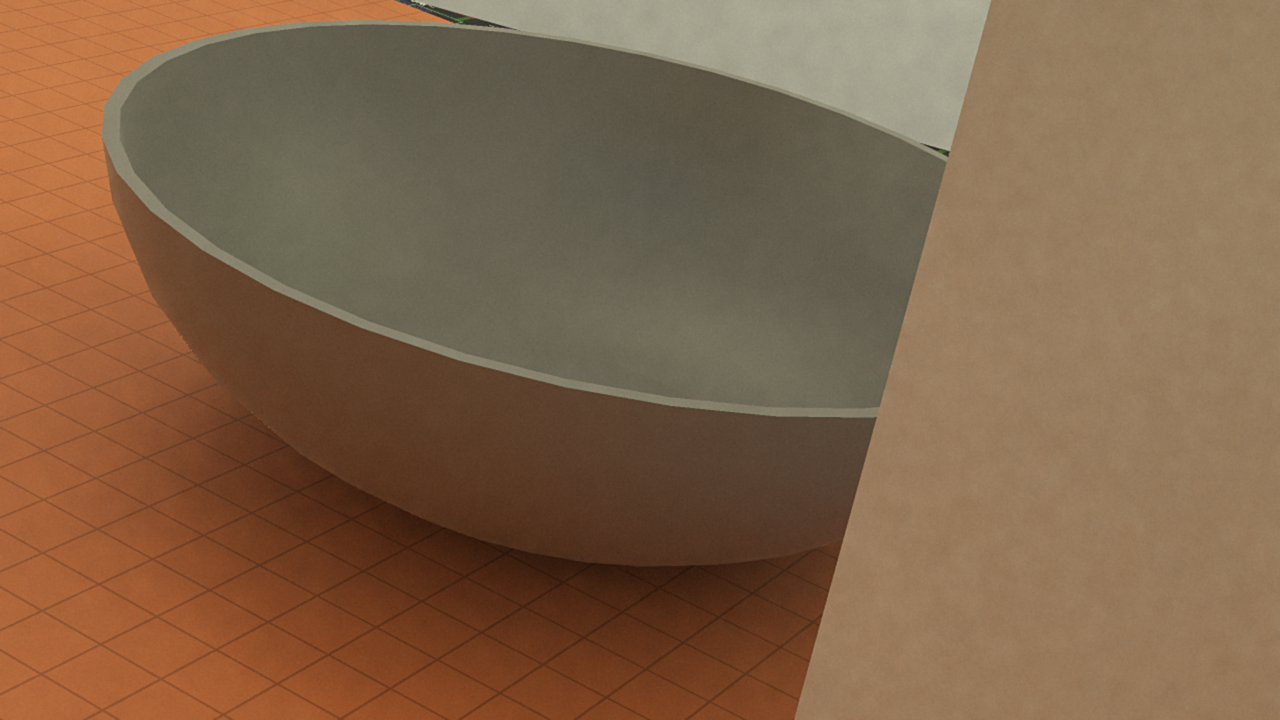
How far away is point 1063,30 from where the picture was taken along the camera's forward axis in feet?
0.624

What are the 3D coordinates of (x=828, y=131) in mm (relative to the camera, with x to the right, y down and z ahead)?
(42, -51, 493)

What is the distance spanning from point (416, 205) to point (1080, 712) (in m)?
0.309

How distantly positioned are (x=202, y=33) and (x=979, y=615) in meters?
0.473

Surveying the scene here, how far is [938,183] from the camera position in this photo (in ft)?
1.561

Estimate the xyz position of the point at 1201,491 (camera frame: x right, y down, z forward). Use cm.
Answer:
(4.7, 1.1, 18.4)

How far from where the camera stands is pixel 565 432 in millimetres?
337

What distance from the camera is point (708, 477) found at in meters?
0.345

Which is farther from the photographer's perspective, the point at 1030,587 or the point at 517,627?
the point at 517,627

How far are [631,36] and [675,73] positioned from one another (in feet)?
11.520

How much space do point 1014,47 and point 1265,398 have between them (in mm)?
39

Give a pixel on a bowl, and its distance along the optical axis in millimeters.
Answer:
[534,267], 491 millimeters

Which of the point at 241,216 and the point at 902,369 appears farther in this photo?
the point at 241,216

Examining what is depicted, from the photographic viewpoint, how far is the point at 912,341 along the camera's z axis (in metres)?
0.208

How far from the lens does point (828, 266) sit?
486 mm

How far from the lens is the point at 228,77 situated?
0.453 metres

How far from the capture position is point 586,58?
1.644ft
